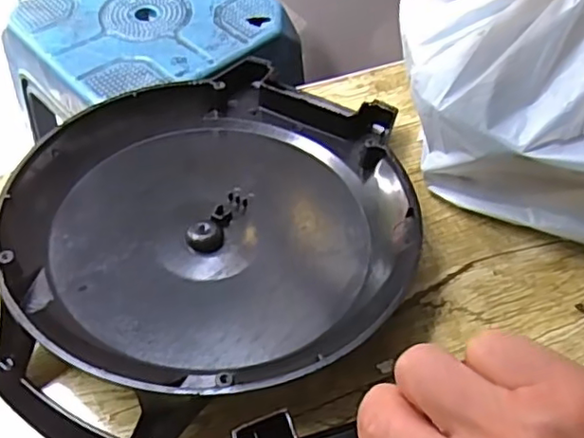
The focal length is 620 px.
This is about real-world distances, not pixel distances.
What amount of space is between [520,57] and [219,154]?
26.4 centimetres

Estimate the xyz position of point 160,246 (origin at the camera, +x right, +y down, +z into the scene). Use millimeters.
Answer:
(-104, 22, 484)

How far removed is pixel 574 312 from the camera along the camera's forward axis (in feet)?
1.58

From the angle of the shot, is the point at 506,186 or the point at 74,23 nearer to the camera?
the point at 506,186

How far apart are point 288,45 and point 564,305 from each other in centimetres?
39.6

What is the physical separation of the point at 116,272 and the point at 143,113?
176 millimetres

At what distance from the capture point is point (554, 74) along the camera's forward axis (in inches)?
17.27

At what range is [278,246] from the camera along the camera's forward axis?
1.612 ft

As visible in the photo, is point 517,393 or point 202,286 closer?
point 517,393

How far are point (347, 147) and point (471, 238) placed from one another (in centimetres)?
13.9

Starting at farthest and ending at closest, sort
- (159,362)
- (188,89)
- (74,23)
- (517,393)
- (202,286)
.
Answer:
1. (74,23)
2. (188,89)
3. (202,286)
4. (159,362)
5. (517,393)

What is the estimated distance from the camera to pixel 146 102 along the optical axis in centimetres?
57.4

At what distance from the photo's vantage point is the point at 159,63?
64.7 centimetres

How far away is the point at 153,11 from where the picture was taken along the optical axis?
714 mm

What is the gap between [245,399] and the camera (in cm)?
42.2

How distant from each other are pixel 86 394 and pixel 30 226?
0.14 m

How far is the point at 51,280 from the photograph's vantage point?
44.7 centimetres

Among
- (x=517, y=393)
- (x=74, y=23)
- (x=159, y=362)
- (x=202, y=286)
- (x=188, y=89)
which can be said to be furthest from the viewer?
(x=74, y=23)

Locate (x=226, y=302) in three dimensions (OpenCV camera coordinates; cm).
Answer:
(-4.9, 6.1, 45.2)

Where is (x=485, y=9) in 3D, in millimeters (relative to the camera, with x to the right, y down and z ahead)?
(139, -151, 461)

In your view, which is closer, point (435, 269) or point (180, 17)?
point (435, 269)

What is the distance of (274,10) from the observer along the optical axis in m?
0.71

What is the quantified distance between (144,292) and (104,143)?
164 mm
